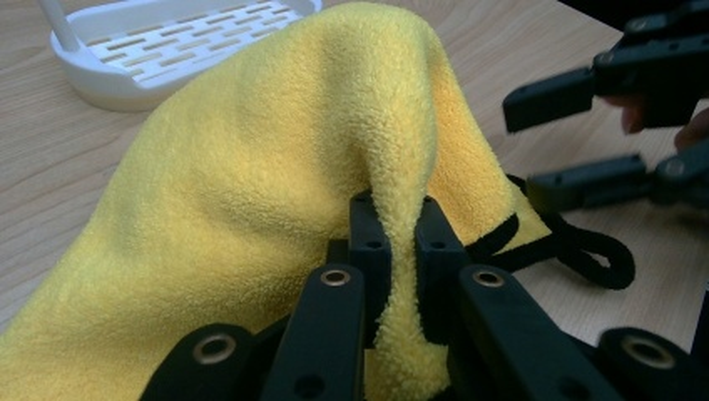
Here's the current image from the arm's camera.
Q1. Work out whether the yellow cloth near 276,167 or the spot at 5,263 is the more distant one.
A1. That's the spot at 5,263.

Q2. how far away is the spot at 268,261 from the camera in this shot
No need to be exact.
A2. Close to 11 cm.

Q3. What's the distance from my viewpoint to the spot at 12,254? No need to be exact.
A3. Estimated at 14 cm.

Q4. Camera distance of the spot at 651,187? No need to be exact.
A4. 14 cm from the camera.

